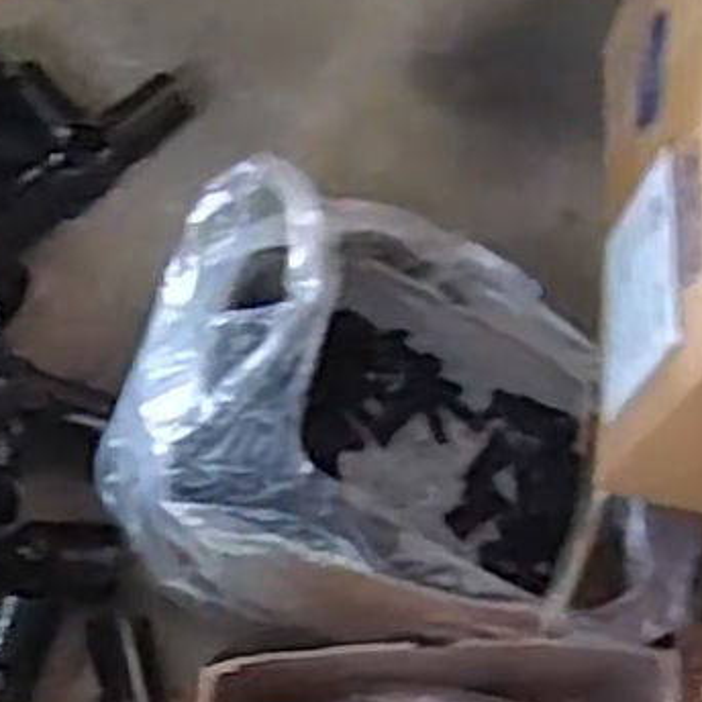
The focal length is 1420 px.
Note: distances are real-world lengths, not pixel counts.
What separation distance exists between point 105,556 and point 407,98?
1.095 feet

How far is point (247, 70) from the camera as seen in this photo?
2.774 ft

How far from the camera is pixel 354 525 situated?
1.998 ft

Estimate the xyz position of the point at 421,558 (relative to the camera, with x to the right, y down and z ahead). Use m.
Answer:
(0.030, 0.090, 0.619)

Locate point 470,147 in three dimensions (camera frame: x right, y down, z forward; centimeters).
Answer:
(6.9, -11.9, 85.0)

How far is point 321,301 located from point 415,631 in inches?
5.92

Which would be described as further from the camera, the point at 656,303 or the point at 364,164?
the point at 364,164

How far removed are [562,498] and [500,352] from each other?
0.083 m

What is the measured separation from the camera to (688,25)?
2.130ft

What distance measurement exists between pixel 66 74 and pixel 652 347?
41.0cm

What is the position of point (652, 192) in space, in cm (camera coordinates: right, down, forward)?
(13.2, -7.0, 65.0)

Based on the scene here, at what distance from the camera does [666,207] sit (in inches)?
24.97

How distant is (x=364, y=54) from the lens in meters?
0.866

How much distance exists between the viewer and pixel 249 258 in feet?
2.186

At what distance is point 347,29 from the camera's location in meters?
0.872

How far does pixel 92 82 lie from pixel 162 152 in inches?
3.17

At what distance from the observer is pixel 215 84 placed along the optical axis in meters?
0.838

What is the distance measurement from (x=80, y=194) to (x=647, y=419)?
34.5cm

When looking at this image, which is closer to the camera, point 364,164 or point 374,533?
point 374,533

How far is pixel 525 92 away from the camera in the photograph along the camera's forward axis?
866 mm
